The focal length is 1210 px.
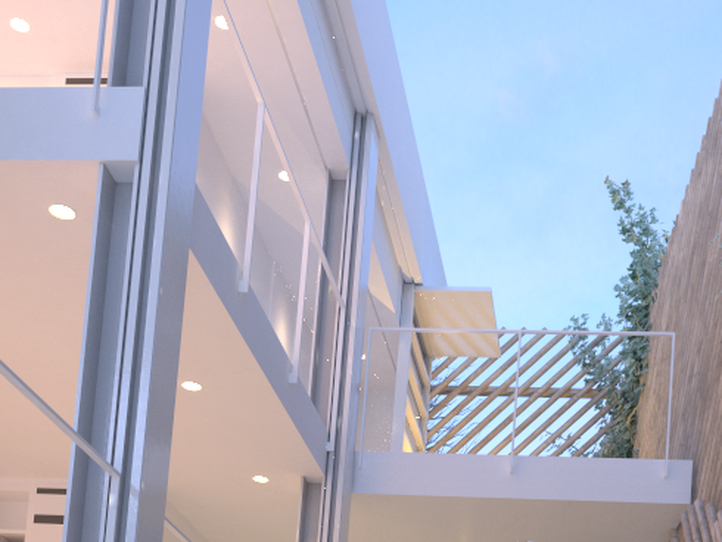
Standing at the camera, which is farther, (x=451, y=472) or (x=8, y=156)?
(x=451, y=472)

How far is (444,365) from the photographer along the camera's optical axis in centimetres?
695

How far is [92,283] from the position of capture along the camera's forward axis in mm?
2825

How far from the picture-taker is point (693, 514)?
415 cm

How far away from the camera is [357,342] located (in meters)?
4.79

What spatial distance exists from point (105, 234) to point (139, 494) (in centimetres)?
60

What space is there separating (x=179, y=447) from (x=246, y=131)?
1183 millimetres

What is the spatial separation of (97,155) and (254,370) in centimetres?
100

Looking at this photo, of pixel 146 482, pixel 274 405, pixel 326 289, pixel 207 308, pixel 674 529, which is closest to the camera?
pixel 146 482

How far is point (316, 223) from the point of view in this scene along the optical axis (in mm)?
5429

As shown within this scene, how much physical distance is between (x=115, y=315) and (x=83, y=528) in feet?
1.54

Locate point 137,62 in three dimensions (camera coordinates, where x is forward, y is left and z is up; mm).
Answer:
(3134, 482, 408)

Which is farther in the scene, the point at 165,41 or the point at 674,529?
the point at 674,529

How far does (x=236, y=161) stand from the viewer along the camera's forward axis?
512 centimetres

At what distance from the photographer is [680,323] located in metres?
5.37

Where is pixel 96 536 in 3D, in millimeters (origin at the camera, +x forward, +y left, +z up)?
(2628, 568, -528)

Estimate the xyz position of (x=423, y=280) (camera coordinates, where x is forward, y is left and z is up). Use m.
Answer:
(6.24, -0.29, -0.04)

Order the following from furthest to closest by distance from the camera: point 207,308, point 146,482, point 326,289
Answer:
point 326,289 > point 207,308 > point 146,482

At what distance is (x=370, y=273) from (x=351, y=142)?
757mm

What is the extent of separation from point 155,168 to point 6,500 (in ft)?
8.11

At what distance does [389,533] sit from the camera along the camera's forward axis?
5.06m

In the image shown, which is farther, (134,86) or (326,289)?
(326,289)

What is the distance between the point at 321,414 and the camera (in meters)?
4.72
